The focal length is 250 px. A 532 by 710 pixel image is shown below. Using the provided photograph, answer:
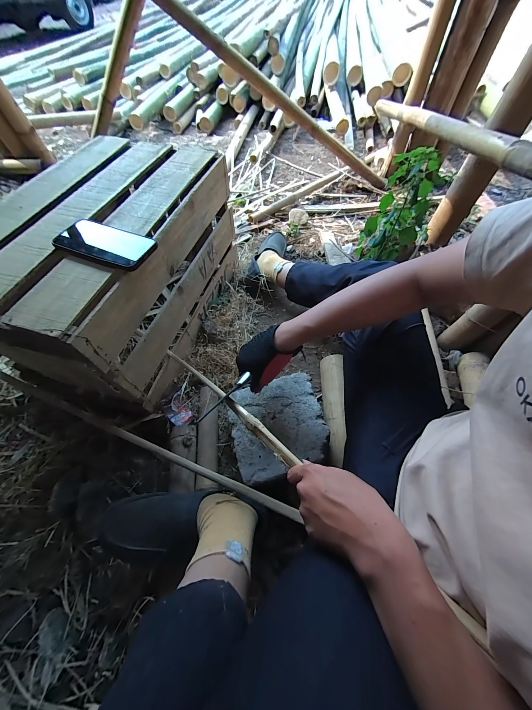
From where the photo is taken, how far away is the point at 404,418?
439 millimetres

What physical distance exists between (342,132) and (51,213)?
4.236ft

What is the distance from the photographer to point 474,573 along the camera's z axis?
203mm

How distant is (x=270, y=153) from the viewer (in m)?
1.413

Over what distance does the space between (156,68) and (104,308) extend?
2.647 meters

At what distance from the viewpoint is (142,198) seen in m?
0.504

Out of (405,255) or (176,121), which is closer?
(405,255)

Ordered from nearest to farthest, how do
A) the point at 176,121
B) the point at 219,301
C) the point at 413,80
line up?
1. the point at 219,301
2. the point at 413,80
3. the point at 176,121

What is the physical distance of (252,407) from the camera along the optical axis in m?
0.534

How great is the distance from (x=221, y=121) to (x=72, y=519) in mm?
2345

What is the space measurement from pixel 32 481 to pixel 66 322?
1.471 ft

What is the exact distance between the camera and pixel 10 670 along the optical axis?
400mm

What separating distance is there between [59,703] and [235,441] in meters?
0.428

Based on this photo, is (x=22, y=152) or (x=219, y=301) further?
(x=22, y=152)

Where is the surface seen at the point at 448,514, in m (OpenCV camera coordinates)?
(0.172, 0.150, 0.233)

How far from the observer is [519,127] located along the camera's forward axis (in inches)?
25.04

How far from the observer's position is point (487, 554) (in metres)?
0.187

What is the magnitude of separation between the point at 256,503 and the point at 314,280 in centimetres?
52.5

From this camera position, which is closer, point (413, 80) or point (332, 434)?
point (332, 434)

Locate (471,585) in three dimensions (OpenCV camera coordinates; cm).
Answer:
(16.7, 18.8, 20.1)

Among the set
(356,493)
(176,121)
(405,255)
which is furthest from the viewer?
(176,121)

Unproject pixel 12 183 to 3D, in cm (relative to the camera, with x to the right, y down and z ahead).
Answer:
(-129.9, -87.6, 126.6)

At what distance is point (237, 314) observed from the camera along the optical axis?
741 millimetres
